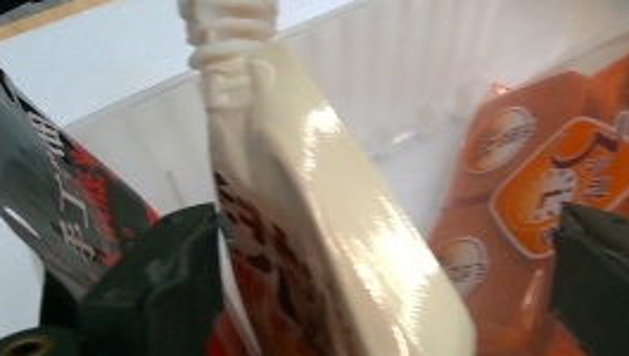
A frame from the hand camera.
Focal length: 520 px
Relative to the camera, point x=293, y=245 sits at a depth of 0.095 m.
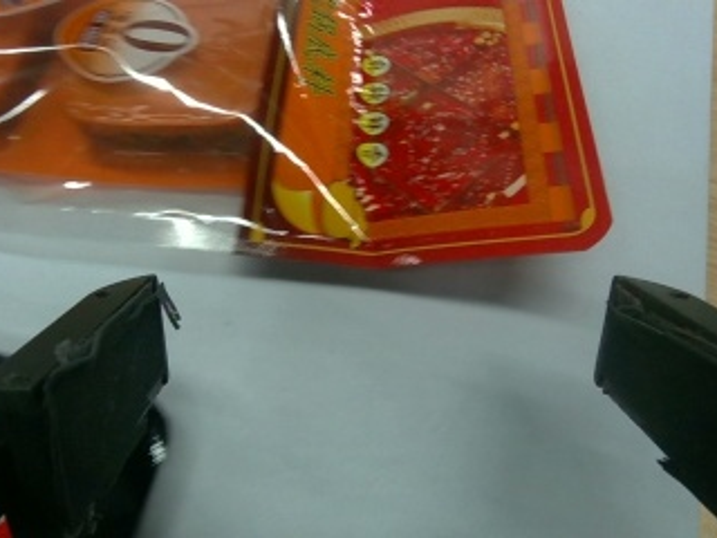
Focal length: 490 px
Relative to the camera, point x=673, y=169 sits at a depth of 0.151 m.
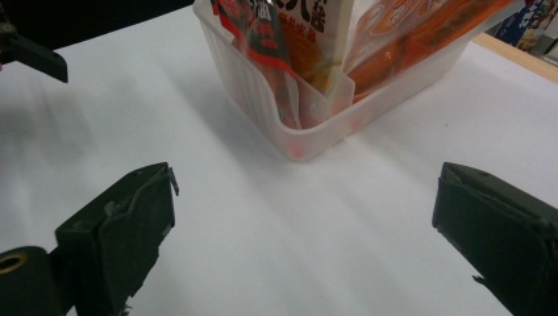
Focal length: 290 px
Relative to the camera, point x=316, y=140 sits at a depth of 0.218 m.
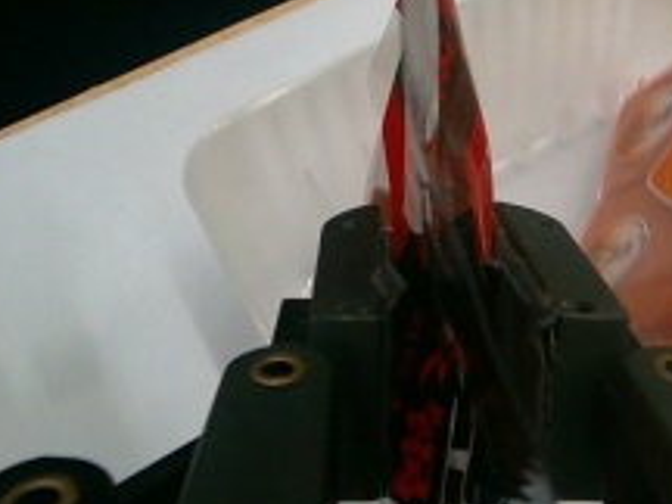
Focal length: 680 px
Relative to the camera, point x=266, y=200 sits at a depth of 0.250 m.
